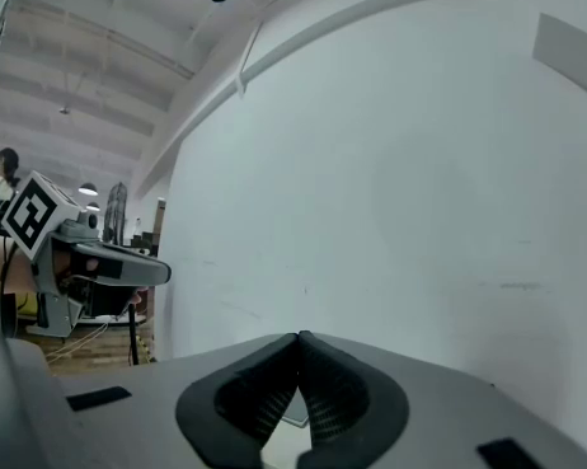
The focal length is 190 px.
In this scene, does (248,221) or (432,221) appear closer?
(432,221)

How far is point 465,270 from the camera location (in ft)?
0.979

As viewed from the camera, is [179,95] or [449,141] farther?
[179,95]

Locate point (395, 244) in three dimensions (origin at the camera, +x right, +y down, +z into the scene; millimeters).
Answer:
(227, 23, 397)

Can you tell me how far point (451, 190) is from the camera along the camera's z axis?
1.102 feet

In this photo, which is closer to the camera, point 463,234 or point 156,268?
point 156,268

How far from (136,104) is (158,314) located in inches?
133.20

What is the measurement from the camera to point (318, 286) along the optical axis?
0.498 m

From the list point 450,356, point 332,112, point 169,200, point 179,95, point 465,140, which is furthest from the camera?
point 179,95

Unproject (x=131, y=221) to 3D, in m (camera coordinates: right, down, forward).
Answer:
(-3.817, -0.301, 3.774)

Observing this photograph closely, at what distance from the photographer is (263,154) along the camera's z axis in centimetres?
75.0

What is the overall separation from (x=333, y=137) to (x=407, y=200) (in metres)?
0.303

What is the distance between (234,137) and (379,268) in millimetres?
949

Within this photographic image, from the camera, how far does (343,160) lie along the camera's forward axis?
1.689 feet

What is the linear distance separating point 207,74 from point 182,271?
6.582 feet

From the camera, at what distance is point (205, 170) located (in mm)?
1104

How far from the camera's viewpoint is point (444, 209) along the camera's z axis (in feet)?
1.124

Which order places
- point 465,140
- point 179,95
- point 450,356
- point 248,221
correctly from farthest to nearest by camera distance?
point 179,95 > point 248,221 > point 465,140 > point 450,356

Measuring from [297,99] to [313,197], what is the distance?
460mm

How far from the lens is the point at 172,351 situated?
1.056 m

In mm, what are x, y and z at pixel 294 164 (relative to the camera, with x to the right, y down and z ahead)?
(2, -238, 632)

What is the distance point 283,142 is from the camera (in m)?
0.686

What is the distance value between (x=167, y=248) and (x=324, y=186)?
1342 millimetres
